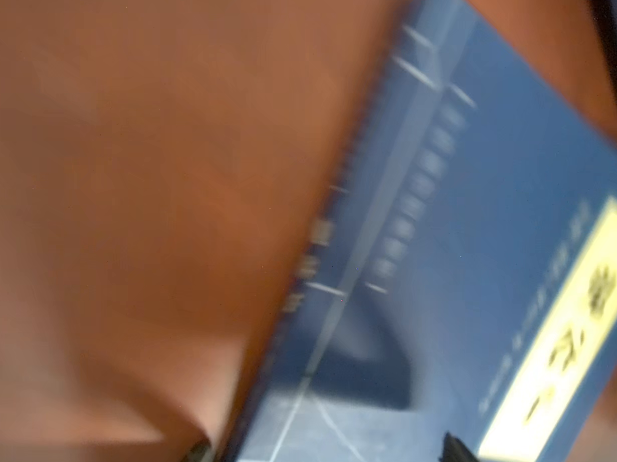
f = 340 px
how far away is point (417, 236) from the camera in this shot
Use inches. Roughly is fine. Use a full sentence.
The z-distance from the camera to point (417, 236) is 4 inches.
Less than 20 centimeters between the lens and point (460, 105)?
yes
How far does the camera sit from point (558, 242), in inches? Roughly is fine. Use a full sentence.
Looking through the camera, point (558, 242) is about 4 inches away.
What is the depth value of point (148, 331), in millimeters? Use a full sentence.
Point (148, 331) has a depth from the camera of 78 millimeters.
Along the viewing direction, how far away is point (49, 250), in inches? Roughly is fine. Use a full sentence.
Point (49, 250) appears at a camera distance of 3 inches.
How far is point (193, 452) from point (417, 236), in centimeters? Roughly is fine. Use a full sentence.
Measured point to point, point (193, 452) and point (417, 236) are 8 centimeters apart.
